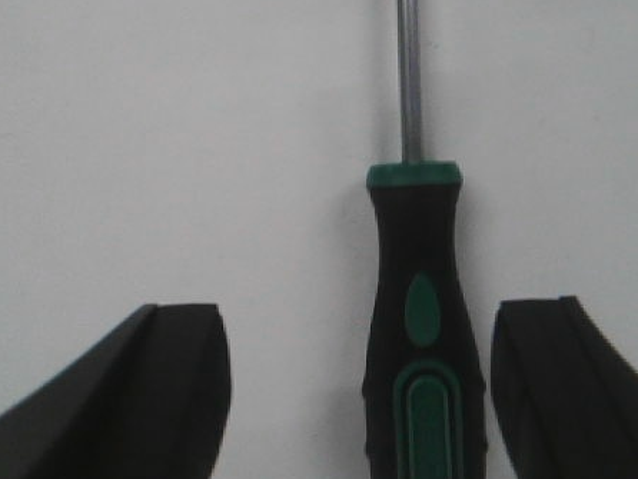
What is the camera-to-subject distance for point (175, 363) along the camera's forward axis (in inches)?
3.87

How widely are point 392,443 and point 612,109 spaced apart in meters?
0.110

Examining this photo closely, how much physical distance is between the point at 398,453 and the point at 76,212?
11.4 centimetres

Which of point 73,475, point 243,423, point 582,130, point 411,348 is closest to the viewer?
point 73,475

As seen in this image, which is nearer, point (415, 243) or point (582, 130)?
point (415, 243)

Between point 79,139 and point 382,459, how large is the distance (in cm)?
12.3

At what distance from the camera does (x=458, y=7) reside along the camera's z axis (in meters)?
0.195

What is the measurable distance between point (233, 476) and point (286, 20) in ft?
0.444

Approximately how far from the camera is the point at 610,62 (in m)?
0.193

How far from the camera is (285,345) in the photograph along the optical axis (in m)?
0.214

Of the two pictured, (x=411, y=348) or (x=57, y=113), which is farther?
(x=57, y=113)

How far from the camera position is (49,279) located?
0.713 ft

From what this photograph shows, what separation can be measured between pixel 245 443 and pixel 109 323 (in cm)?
5.4

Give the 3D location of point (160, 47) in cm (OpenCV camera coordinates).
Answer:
(-4.6, -5.6, 20.4)

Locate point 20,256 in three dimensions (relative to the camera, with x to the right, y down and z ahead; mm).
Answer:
(-88, 5, 217)

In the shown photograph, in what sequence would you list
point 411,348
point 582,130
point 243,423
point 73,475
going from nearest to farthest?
point 73,475 < point 411,348 < point 582,130 < point 243,423

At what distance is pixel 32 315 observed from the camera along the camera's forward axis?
219mm

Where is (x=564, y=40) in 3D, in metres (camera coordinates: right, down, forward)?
(0.070, -0.056, 0.194)

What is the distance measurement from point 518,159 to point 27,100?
0.471ft

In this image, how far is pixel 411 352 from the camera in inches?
6.88

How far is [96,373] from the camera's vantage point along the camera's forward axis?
0.092m

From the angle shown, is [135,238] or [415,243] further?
[135,238]

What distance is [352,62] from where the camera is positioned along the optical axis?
20.0 cm
